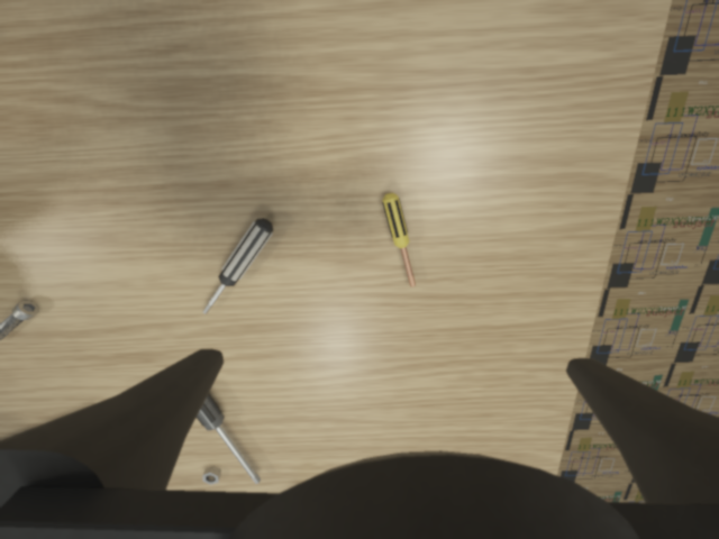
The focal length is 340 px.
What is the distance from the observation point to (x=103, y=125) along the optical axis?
244 mm

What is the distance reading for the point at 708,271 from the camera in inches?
44.30

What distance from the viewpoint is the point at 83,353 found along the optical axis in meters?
0.314

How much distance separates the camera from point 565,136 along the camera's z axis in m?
0.249

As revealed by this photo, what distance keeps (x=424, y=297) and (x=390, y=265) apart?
4.2 centimetres

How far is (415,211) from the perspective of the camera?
0.879 feet

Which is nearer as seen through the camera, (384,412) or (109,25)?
(109,25)

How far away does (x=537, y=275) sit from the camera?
0.288 m

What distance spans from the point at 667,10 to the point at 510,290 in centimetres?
21.0

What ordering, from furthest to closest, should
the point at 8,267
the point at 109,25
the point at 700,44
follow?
the point at 700,44 > the point at 8,267 > the point at 109,25

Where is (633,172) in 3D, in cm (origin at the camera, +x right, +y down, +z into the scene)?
(80.3, -28.5, 100.9)

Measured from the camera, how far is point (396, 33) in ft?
0.738

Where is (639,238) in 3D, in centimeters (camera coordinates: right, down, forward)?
(88.3, -9.7, 108.3)

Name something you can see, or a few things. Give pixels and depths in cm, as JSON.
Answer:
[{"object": "bolt", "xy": [18, 316], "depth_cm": 28.2}, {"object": "nut", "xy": [211, 475], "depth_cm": 37.1}, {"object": "screwdriver", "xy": [398, 229], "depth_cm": 26.0}]

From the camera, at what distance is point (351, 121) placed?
0.244 meters

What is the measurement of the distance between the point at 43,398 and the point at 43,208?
194mm

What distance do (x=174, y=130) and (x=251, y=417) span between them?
266mm

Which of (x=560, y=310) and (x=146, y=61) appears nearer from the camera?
(x=146, y=61)
